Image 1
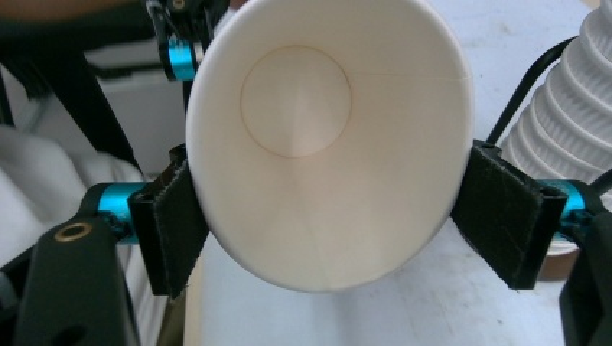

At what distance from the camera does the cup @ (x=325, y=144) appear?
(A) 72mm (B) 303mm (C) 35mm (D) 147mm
D
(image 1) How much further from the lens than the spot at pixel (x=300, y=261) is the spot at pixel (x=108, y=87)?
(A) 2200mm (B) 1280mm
B
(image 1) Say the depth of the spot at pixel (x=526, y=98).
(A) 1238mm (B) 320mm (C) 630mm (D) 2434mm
B
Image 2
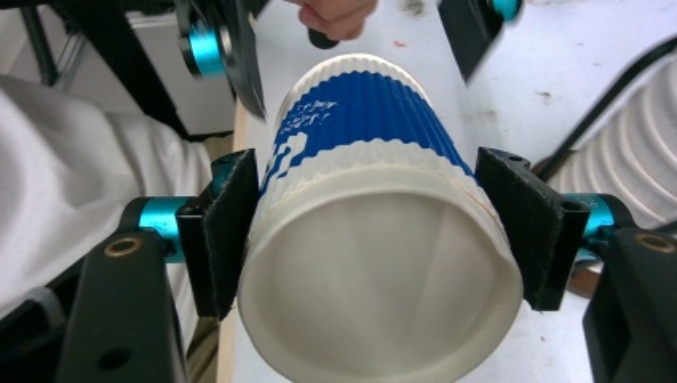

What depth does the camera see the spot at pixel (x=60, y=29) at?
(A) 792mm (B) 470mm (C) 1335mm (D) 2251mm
C
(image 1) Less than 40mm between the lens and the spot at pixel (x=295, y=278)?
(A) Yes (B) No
B
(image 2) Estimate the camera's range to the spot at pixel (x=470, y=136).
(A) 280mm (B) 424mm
A
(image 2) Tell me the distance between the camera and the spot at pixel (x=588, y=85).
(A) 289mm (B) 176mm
A
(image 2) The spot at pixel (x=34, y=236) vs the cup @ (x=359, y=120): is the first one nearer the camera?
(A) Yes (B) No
B
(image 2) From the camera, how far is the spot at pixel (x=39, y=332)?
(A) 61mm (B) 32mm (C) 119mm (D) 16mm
A
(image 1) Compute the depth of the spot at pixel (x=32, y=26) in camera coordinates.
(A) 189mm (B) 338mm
B
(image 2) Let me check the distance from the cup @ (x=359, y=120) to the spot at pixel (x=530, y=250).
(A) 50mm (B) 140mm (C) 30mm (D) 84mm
A
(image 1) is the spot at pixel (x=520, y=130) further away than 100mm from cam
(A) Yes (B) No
A
